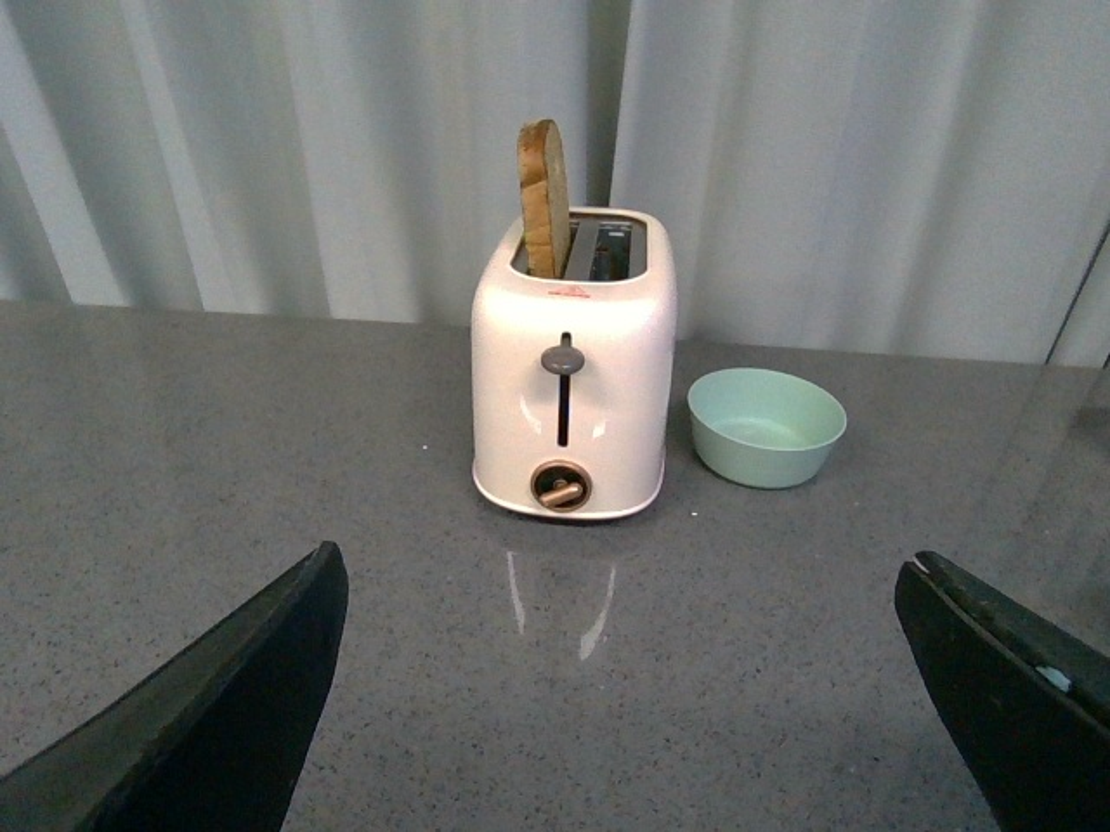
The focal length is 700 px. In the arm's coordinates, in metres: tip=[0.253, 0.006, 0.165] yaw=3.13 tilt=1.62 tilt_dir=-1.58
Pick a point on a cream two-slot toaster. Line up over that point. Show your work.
Cream two-slot toaster: pixel (573, 354)
Going straight down, the gripper lands: below the image
Gap right in the image ≈ 0.005 m
Gap up in the image ≈ 0.276 m
Image right, in the arm's axes = (cos(yaw), sin(yaw)) = (cos(3.13), sin(3.13)) = (-1.000, 0.012)
Image up, in the arm's axes = (-sin(yaw), cos(yaw)) = (-0.012, -1.000)
Move = gap right × image right + gap up × image up = 0.005 × (-1.000, 0.012) + 0.276 × (-0.012, -1.000) = (-0.008, -0.276) m
New position = tip + move = (0.253, 0.006) + (-0.008, -0.276) = (0.245, -0.270) m
Length of the move = √((-0.008)² + (-0.276)²) = 0.276 m
Lined up to begin with (within 0.02 m)? 0.276 ≥ 0.02, so no
